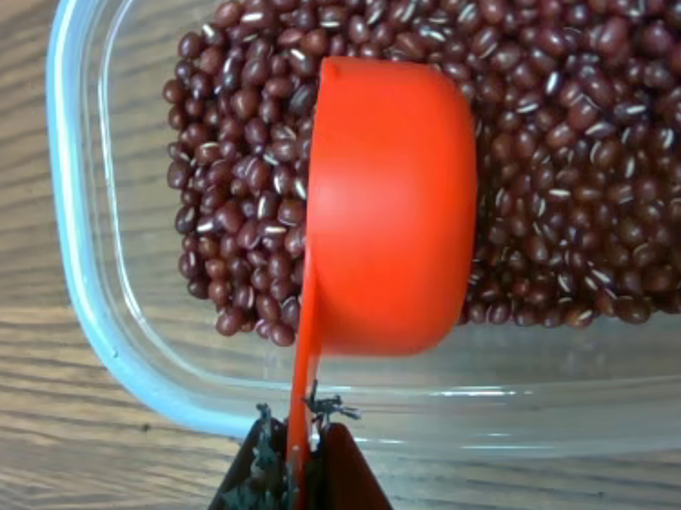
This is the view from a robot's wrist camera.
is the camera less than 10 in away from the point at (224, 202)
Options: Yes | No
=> Yes
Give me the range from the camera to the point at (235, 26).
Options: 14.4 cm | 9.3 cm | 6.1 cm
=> 14.4 cm
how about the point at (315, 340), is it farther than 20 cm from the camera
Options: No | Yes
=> No
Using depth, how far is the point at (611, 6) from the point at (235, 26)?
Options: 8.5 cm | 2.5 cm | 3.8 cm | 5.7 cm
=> 8.5 cm
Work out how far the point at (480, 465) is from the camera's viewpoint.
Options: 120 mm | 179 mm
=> 179 mm
